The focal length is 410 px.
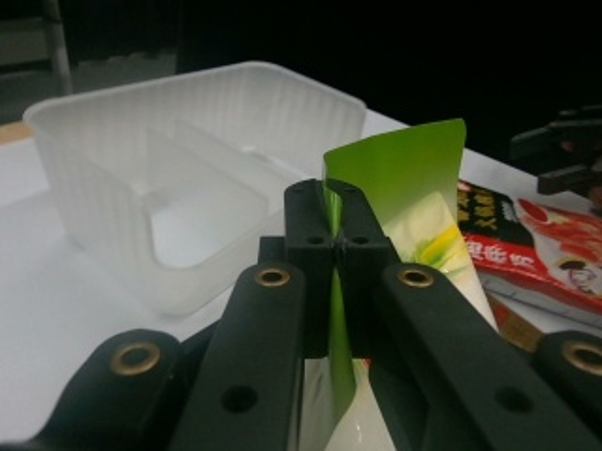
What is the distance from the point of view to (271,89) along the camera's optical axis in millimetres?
403

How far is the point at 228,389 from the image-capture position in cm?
5.2

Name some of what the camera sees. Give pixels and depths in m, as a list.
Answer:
- tub (177, 177): 0.314 m

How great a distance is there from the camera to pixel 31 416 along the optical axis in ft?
0.640

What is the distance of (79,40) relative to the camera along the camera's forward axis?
79.74 inches

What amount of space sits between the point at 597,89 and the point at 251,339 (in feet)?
3.902

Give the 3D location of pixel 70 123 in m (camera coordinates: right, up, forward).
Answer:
(-0.150, 0.067, 0.261)

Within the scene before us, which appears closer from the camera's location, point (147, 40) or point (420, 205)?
point (420, 205)

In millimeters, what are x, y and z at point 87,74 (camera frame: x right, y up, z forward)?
(-1096, 778, 2064)

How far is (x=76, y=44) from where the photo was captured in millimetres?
2021

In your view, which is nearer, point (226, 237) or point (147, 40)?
point (226, 237)

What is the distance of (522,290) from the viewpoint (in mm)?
316

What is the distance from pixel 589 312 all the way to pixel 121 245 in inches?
13.12

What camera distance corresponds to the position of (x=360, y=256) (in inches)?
3.25

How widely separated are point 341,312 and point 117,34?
2.538 m

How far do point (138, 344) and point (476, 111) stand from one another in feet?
3.989

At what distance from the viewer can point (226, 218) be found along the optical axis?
0.987ft
